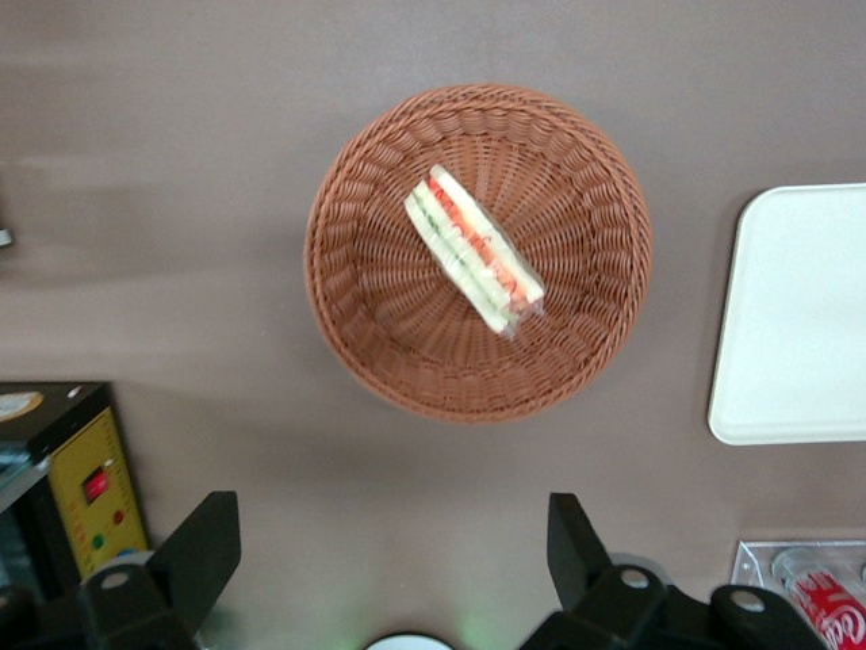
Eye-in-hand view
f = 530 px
Straight-line range from the fingertips to the triangular white-bread sandwich at (509, 257): 0.259 meters.
